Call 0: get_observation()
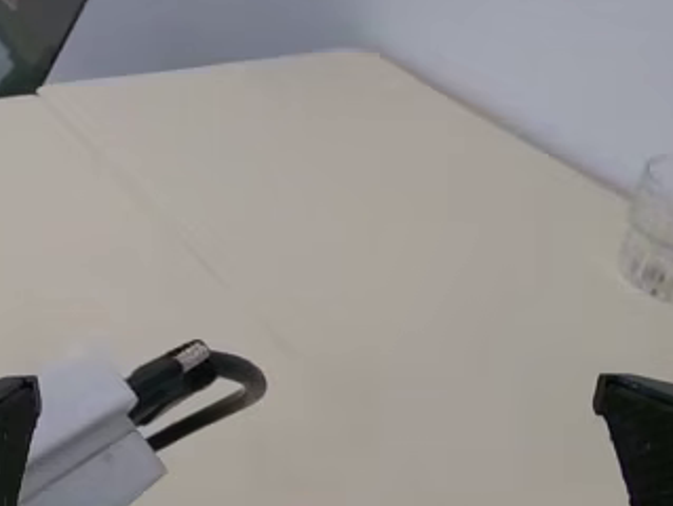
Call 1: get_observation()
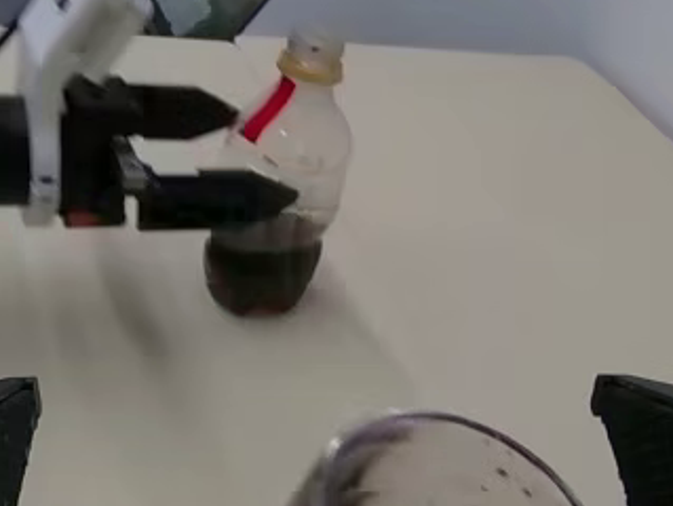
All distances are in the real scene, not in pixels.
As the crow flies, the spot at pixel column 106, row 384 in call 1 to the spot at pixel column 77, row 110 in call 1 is 13.1 centimetres.
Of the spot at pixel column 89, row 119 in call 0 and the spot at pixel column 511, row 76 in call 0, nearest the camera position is the spot at pixel column 89, row 119 in call 0.
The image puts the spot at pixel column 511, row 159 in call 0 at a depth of 76.9 centimetres.
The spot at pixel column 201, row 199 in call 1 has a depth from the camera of 37.2 centimetres.
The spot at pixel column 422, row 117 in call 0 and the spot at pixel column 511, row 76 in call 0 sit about 8.9 centimetres from each other.
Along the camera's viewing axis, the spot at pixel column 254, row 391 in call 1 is 41.1 centimetres out.
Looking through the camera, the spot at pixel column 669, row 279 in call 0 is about 60.6 centimetres away.
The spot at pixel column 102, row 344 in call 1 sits 40.6 centimetres from the camera.
